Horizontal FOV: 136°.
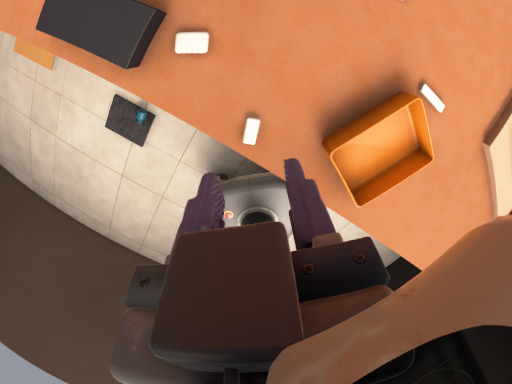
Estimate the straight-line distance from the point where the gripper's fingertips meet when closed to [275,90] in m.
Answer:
0.16

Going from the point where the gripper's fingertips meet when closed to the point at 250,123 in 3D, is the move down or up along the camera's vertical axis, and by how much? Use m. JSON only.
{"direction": "up", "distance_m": 0.081}

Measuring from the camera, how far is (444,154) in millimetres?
307

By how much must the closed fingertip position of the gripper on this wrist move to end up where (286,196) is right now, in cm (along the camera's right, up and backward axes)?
(13.5, -2.7, -77.9)

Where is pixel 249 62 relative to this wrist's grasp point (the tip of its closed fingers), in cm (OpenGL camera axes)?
(-0.6, 15.1, -7.5)

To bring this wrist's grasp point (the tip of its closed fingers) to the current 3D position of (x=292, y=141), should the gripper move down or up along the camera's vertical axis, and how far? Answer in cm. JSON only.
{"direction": "up", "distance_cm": 6.4}

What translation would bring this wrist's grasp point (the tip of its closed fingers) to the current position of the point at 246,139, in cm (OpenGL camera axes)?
(-1.0, 6.3, -12.7)

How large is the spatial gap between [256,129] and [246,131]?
0.01 m

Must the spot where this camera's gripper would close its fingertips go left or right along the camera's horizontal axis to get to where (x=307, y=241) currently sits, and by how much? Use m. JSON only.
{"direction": "right", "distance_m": 0.024}

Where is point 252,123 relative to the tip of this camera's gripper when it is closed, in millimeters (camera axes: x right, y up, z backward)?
(-2, 81, -114)

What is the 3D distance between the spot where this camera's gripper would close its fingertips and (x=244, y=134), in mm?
142

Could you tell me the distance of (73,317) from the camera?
2.900 ft

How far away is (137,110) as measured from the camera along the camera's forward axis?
0.91 meters

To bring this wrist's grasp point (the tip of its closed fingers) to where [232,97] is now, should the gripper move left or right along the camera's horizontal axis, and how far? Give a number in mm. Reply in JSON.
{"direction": "left", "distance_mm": 28}

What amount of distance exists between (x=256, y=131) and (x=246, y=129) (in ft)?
0.04

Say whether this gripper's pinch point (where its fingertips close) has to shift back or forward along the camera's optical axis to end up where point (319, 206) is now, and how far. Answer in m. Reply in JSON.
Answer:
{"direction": "back", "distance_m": 0.056}

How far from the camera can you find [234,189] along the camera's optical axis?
0.92 m

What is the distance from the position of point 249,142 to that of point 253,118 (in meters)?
0.03

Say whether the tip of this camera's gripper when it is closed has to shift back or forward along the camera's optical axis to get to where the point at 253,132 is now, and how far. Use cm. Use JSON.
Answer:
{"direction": "forward", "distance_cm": 12.2}

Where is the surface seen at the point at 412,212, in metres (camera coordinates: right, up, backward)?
(0.348, -0.046, -0.393)
